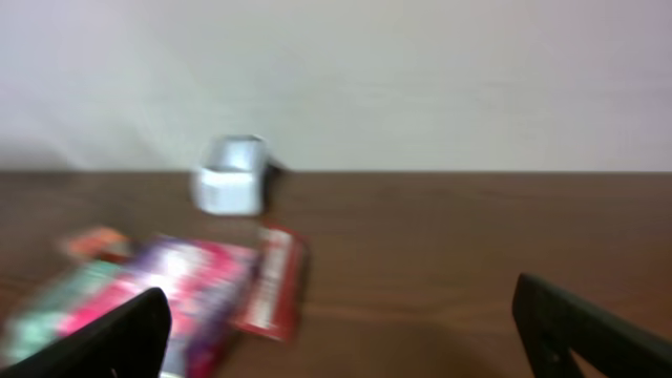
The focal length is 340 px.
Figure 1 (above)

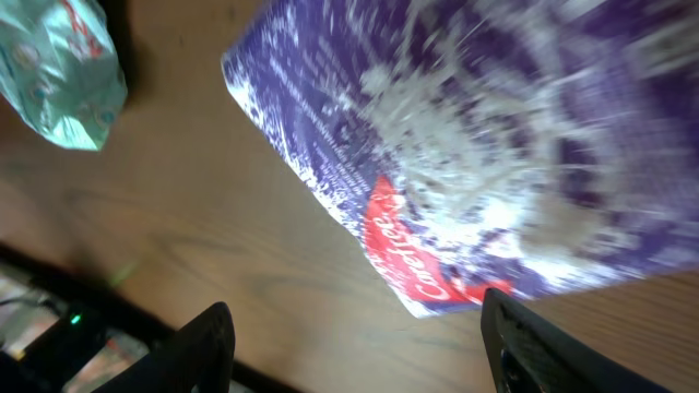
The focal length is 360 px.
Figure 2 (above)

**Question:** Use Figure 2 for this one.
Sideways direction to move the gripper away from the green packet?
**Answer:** Right

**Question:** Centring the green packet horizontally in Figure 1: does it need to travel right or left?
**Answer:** Right

